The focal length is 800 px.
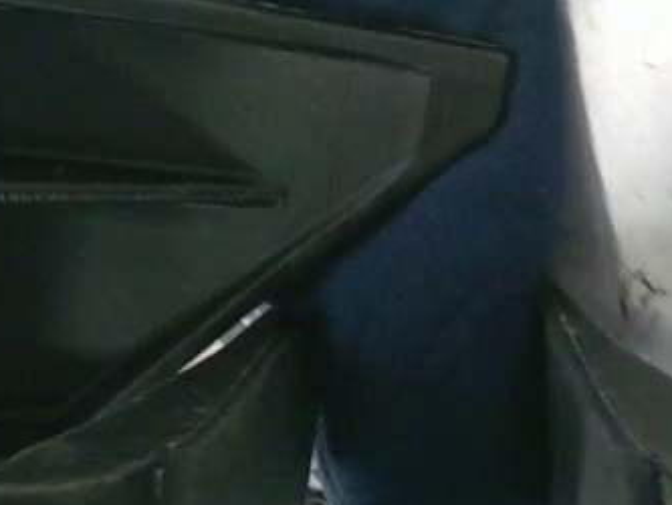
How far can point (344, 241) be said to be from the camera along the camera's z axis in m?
0.116

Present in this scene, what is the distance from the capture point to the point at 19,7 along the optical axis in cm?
9.2

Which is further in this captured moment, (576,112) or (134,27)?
(576,112)

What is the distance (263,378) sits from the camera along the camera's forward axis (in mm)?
101

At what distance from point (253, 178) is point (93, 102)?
0.021m

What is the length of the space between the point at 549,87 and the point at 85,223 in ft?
0.215

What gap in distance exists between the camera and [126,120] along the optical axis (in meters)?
0.100

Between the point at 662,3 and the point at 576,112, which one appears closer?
the point at 662,3

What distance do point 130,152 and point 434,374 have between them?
0.055 m

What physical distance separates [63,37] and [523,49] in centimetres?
6.0

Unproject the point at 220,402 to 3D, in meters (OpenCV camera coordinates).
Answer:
(-0.012, 0.017, 0.093)

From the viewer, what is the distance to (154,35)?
9.8 centimetres

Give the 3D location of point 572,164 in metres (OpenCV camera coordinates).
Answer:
(0.039, -0.014, 0.125)

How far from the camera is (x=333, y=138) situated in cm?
10.8

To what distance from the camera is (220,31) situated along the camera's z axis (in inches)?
3.86

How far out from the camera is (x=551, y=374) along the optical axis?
0.101 metres

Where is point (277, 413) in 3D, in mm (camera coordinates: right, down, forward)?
(-7, 20, 103)

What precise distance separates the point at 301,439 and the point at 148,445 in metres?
0.038

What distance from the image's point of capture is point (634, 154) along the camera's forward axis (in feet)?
0.367

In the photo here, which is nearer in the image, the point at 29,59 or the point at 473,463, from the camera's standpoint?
the point at 29,59
